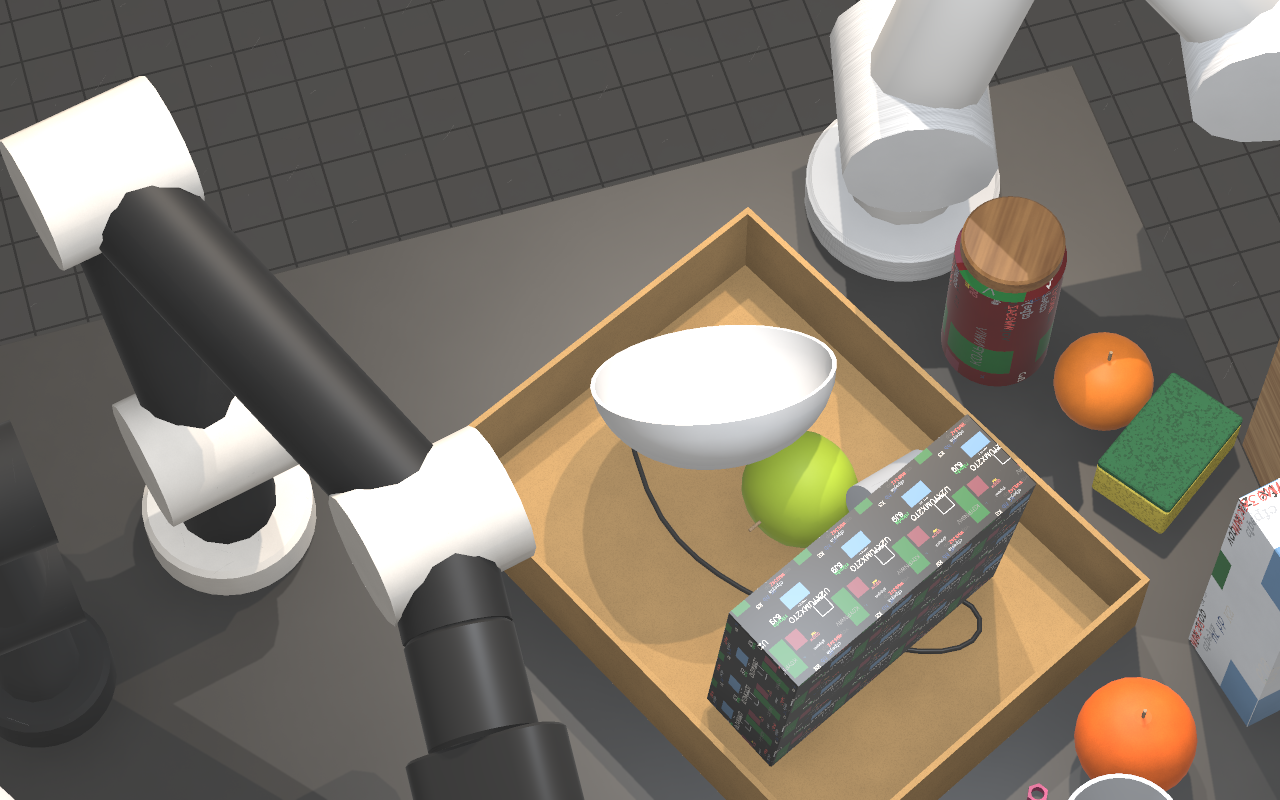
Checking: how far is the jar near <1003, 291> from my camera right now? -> Approximately 219 cm
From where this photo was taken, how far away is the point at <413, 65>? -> Approximately 348 cm
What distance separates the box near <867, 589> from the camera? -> Approximately 204 cm
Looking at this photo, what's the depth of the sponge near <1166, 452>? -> Approximately 224 cm
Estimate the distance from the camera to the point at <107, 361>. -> Approximately 232 cm
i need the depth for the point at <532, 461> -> Approximately 228 cm
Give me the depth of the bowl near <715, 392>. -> Approximately 225 cm
